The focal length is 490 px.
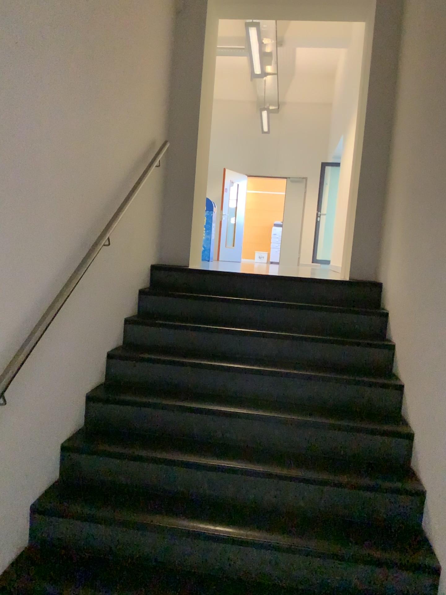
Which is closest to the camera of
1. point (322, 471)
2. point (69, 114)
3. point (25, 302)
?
point (25, 302)

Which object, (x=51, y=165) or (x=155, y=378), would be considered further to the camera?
(x=155, y=378)

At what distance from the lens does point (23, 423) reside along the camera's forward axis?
6.30ft

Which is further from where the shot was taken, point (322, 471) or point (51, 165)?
point (322, 471)

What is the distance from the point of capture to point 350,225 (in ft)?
12.2

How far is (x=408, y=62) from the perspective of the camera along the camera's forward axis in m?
2.93

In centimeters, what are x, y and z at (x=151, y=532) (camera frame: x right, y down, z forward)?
(-29, 99, 202)

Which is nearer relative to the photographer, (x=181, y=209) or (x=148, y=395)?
(x=148, y=395)

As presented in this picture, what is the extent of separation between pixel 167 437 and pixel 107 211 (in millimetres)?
1214

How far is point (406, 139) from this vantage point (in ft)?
9.68

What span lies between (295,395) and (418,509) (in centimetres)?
81

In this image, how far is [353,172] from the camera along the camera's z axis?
3721 millimetres

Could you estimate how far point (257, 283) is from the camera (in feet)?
11.6

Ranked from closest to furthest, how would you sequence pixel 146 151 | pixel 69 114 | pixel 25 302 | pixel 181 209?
1. pixel 25 302
2. pixel 69 114
3. pixel 146 151
4. pixel 181 209

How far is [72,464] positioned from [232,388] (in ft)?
3.01

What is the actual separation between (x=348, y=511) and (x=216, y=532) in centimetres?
60

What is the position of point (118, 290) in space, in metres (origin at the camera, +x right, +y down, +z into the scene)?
(-0.63, 0.00, 2.98)

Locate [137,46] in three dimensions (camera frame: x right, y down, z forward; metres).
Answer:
(-0.50, -1.43, 2.89)

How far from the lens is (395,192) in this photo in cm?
320

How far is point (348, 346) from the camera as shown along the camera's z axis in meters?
3.03

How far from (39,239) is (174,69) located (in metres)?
2.32

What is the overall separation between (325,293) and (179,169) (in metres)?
1.50

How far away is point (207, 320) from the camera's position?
3.21 metres
